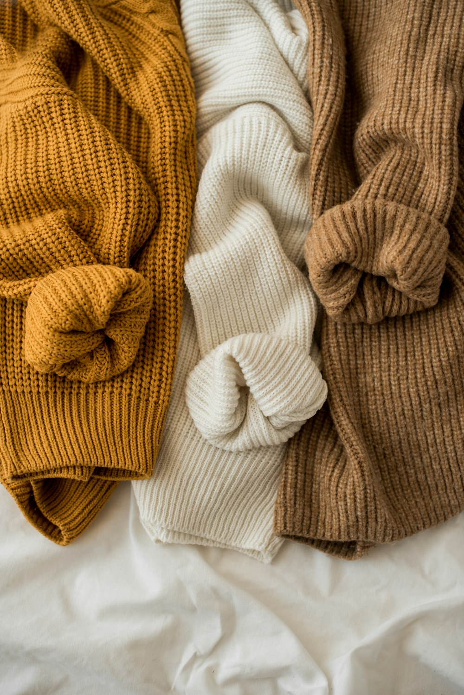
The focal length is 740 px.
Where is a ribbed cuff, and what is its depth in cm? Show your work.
Location: (254, 391)
Edges: (188, 408), (320, 375)
Size in pixels = sqrt((320 - 188)**2 + (408 - 375)**2) = 136 px
True size ~ 10.5 cm
Depth = focal length * true size / size in pixels = 740 * 10.5 / 136 = 57.1 cm
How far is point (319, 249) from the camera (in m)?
0.564
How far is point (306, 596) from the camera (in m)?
0.623
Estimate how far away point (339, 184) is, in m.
0.613
